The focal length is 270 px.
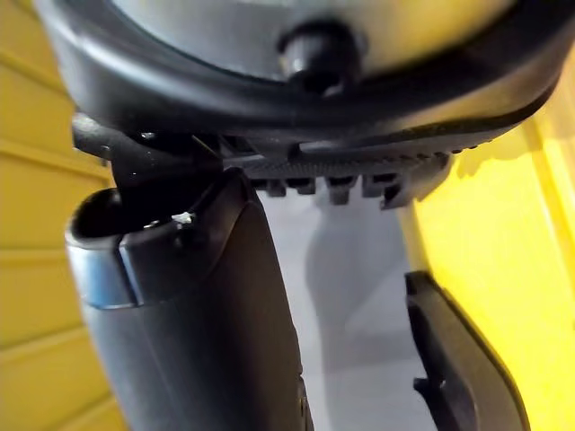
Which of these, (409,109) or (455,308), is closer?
(409,109)

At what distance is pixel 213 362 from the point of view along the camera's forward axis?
5.2cm

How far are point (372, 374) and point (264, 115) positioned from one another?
0.448 ft

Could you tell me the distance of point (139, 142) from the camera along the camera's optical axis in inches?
2.63

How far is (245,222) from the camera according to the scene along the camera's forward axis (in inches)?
2.32

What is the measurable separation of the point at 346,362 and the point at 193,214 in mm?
132

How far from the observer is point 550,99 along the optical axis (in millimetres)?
71

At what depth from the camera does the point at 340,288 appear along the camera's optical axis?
15.1 cm

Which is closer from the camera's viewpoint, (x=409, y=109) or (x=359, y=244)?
(x=409, y=109)

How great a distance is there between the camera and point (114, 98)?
6.1 cm

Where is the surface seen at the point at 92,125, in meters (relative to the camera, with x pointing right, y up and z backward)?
(-0.046, 0.022, -0.062)

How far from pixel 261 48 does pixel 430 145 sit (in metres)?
0.044

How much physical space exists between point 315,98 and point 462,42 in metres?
0.030

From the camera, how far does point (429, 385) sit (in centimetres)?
10.3

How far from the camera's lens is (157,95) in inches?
2.37

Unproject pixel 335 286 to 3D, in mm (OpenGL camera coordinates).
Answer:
(24, -38, -152)

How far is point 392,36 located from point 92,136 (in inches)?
2.68

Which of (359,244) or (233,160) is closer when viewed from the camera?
(233,160)

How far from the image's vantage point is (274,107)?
61 mm

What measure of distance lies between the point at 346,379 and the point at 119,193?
14.0cm

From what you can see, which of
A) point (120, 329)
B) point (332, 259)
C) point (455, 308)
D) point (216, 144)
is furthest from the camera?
point (332, 259)

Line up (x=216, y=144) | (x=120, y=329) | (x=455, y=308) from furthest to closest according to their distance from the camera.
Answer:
(x=455, y=308)
(x=216, y=144)
(x=120, y=329)

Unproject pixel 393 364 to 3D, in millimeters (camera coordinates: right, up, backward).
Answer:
(50, -71, -134)
